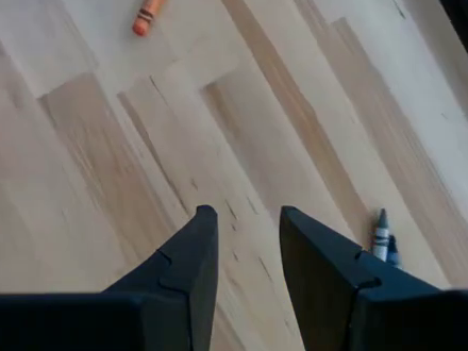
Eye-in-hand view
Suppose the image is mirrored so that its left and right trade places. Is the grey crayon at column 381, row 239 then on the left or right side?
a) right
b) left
b
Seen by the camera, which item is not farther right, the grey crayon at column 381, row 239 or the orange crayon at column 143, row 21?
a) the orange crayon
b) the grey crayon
a
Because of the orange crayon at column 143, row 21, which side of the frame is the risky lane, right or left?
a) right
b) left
b
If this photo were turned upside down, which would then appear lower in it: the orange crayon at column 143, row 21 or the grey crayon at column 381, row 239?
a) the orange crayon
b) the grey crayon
a
